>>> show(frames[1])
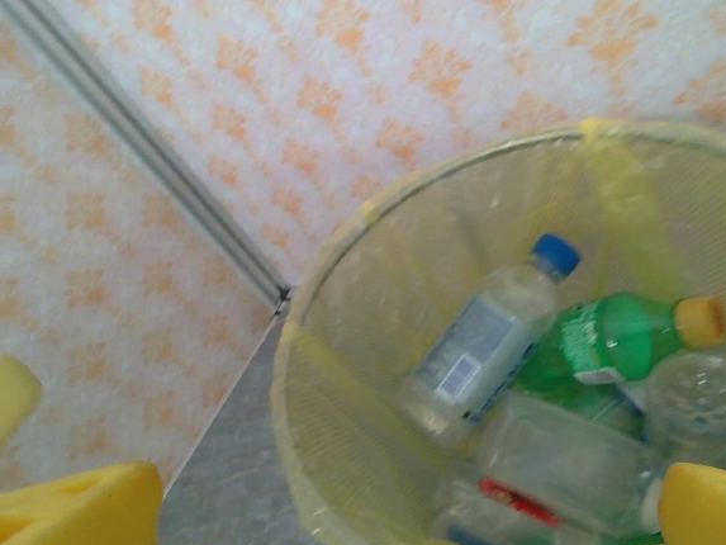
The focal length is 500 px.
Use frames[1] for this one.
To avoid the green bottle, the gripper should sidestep left.
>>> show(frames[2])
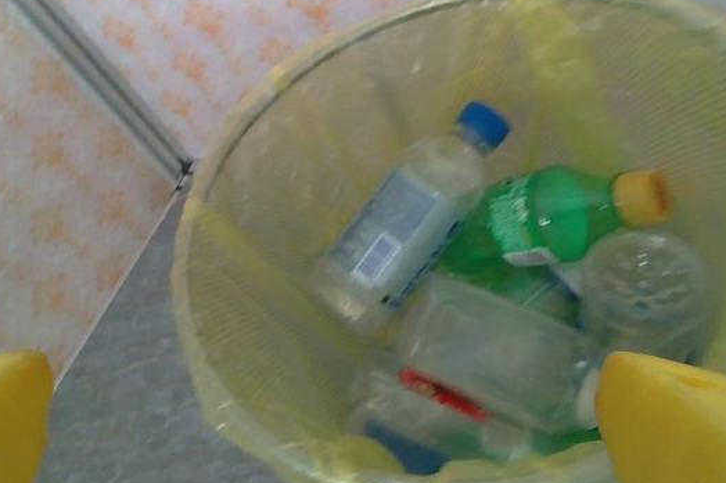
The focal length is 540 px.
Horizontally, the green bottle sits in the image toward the right.
